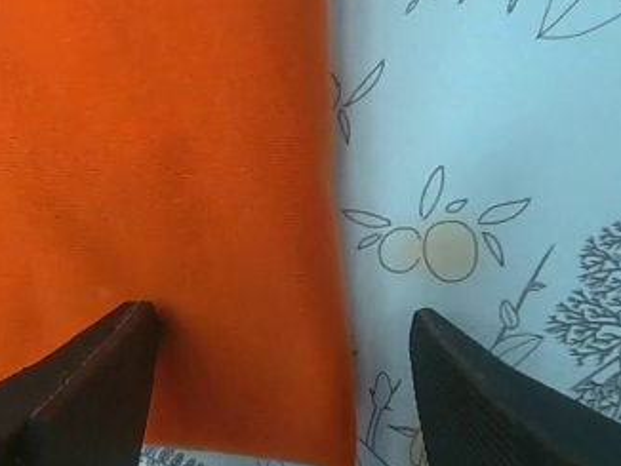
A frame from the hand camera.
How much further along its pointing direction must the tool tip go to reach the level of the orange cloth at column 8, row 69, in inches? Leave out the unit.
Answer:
1.7
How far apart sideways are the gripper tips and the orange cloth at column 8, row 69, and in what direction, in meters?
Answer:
left 0.056
